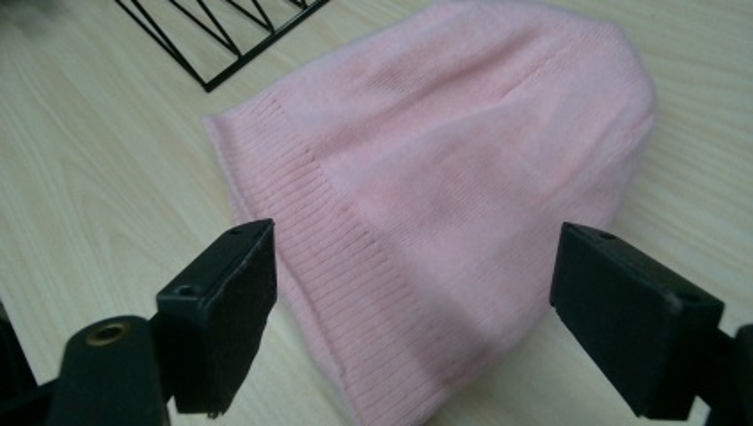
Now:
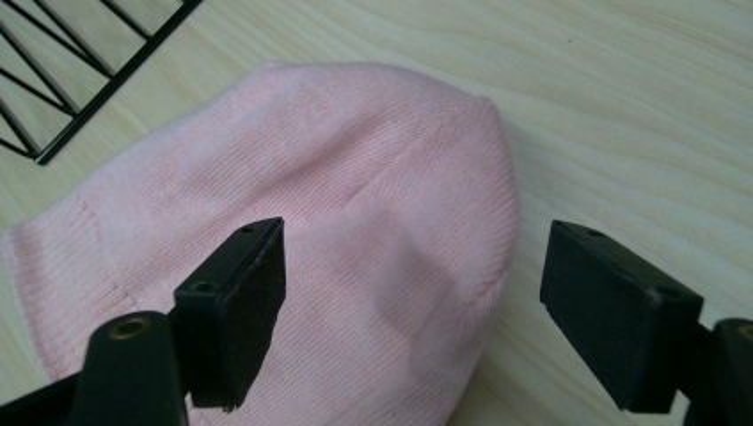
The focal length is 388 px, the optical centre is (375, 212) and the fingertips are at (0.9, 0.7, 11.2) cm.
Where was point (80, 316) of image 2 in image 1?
[275, 172]
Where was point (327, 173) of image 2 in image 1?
[487, 75]
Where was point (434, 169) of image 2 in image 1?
[578, 67]
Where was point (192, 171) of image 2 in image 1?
[381, 67]
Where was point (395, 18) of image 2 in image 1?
out of view
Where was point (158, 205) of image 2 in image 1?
[346, 94]
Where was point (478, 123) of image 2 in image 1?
[609, 32]
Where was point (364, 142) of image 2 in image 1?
[521, 51]
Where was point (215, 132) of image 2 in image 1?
[407, 37]
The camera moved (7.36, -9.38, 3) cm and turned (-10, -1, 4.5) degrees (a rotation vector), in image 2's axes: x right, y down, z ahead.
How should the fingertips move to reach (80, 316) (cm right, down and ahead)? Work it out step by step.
In image 1: (275, 172)
Lens distortion: small
With the camera's turn undone = (275, 172) rotated by (10, 1, -4.5) degrees = (273, 110)
Parallax in y = 110 - 316 = -206 px
Pixels from centre = 110 - 212 = -102 px
Depth = (focal length · move down - pixels from centre · move ahead) / parallax = (388 · (-9.38) - (-102) · 3) / (-206) = (-3639.44 - (-306)) / (-206) = -3333.44 / (-206) = 16.2 cm
Right of the camera ≈ -12.5 cm
Down from the camera ≈ 4.4 cm
Offset = (right, down, depth) - fingertips = (-12.5, 4.4, 16.2) - (0.9, 0.7, 11.2) = (-13.4, 3.7, 5.0) cm
Would the fingertips close on that exact spot? no
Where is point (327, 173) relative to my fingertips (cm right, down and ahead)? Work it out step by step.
In image 1: (487, 75)
Lens distortion: small
With the camera's turn undone = (487, 75) rotated by (10, 1, -4.5) degrees = (489, -18)
Parallax in y = -18 - 173 = -191 px
Pixels from centre = -18 - 212 = -230 px
Depth = (focal length · move down - pixels from centre · move ahead) / parallax = (388 · (-9.38) - (-230) · 3) / (-191) = (-3639.44 - (-690)) / (-191) = -2949.44 / (-191) = 15.4 cm
Right of the camera = (x - centre x) · depth / focal length = (327 - 375) · 15.4 / 388 = -1.9 cm
Down from the camera = (y - centre y) · depth / focal length = (173 - 212) · 15.4 / 388 = -1.5 cm
Offset = (right, down, depth) - fingertips = (-1.9, -1.5, 15.4) - (0.9, 0.7, 11.2) = (-2.8, -2.2, 4.2) cm
Would the fingertips close on that exact spot? no
